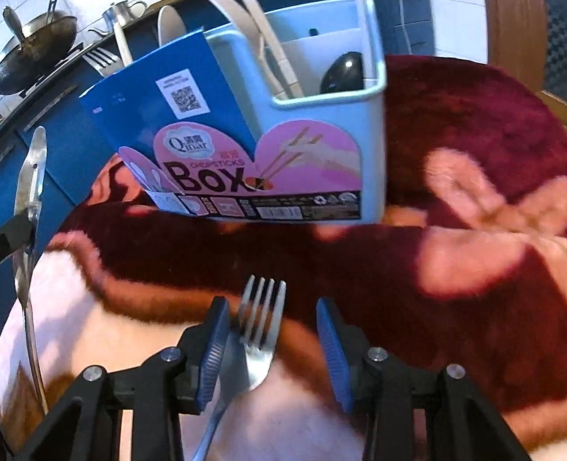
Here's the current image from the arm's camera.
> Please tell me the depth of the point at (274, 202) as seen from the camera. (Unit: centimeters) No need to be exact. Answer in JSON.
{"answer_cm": 15}
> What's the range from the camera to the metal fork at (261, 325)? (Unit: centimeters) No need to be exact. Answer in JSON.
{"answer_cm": 12}
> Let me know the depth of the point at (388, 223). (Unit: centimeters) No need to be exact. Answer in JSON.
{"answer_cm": 16}
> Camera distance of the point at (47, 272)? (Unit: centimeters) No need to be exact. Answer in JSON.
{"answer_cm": 21}
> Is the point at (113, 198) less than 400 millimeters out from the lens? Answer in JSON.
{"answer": true}
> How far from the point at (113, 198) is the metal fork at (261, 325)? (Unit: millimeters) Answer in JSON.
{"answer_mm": 271}
